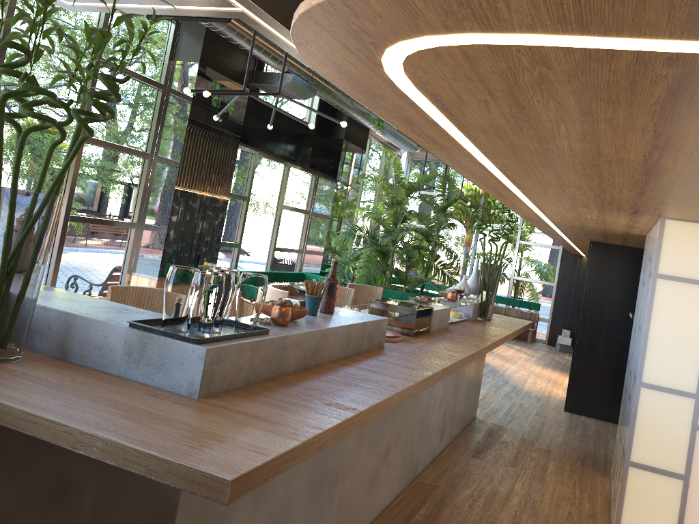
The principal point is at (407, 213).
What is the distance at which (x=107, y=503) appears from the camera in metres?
1.85

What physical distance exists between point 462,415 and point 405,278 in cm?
512

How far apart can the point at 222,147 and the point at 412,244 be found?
4979mm

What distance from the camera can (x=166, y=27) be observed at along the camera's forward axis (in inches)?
276

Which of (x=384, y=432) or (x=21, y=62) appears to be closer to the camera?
(x=21, y=62)

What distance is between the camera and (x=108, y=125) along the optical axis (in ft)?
21.1

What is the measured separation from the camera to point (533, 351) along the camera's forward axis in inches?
465

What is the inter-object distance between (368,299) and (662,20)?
5.66m

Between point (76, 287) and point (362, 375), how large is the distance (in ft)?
16.7

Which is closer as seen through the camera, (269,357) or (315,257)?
(269,357)

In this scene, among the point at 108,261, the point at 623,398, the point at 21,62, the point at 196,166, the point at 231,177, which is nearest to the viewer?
the point at 21,62

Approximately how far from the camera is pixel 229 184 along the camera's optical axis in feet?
25.6

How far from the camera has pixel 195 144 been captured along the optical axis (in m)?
7.10

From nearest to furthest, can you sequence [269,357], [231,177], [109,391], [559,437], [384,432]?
1. [109,391]
2. [269,357]
3. [384,432]
4. [559,437]
5. [231,177]

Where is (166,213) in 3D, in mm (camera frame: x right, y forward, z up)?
(-2729, 6880, 4)

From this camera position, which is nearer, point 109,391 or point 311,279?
point 109,391

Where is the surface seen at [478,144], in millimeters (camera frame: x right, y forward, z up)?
(272, 2334, 264)

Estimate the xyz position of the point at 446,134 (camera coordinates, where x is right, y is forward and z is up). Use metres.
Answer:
(0.14, 2.22, 0.29)

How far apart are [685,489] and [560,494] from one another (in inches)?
46.2

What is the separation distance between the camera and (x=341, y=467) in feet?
9.60

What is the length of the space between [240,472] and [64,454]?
3.15 feet

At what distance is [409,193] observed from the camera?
37.0 ft

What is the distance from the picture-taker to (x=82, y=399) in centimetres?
161
